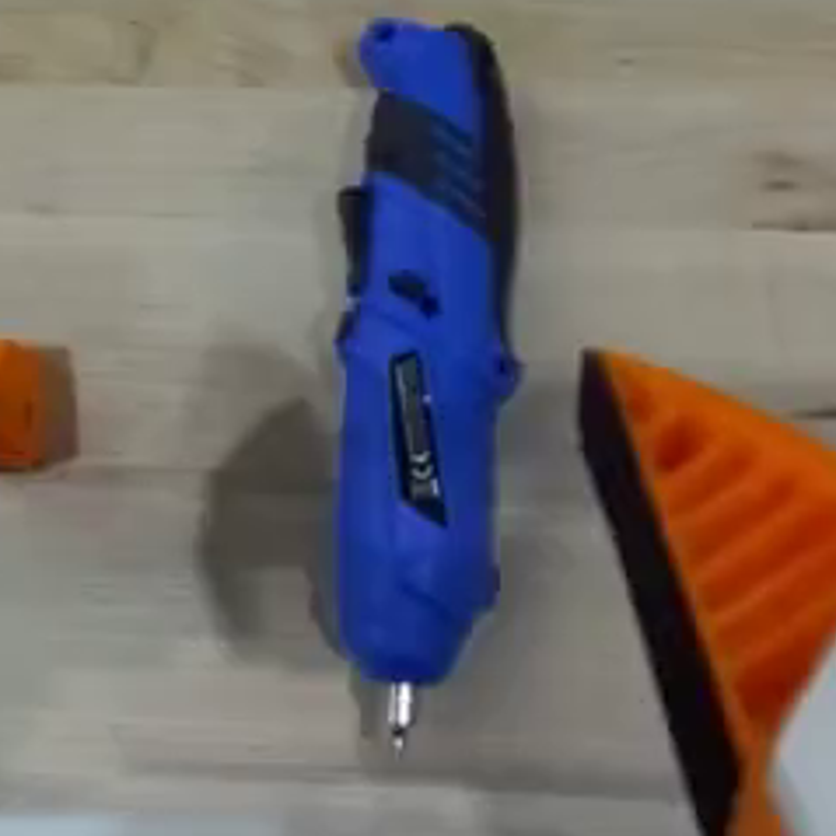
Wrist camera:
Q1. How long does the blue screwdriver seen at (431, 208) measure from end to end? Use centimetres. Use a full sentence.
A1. Based on the photo, the length of the blue screwdriver seen at (431, 208) is estimated at 19.8 cm.

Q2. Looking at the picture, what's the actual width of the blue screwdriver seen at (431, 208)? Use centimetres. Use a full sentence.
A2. In reality, the blue screwdriver seen at (431, 208) is 5.2 cm wide.

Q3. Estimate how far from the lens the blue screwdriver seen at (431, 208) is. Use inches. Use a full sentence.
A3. The estimated depth of the blue screwdriver seen at (431, 208) from the camera is 15.2 in.

